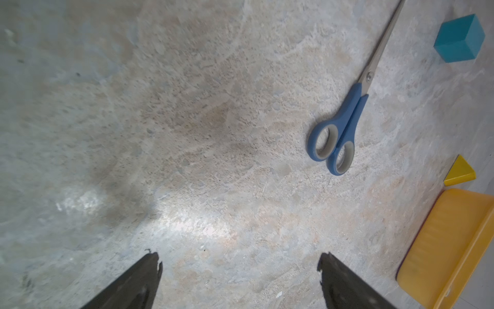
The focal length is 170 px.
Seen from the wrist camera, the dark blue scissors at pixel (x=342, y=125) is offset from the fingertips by 94 millimetres to the right.
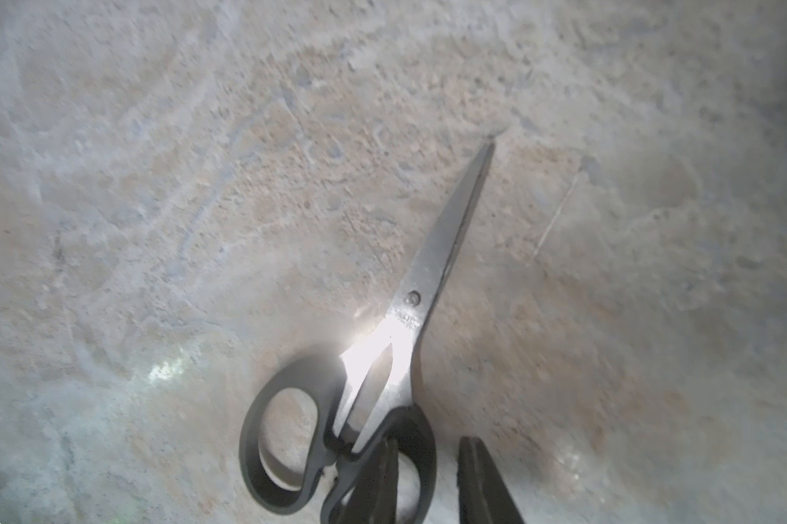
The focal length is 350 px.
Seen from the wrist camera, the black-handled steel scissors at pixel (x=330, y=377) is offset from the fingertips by 28 millimetres to the left.
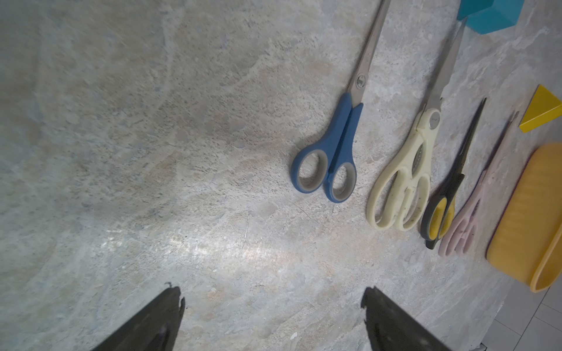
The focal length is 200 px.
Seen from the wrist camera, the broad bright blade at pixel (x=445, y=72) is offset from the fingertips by 163 millimetres to the right.
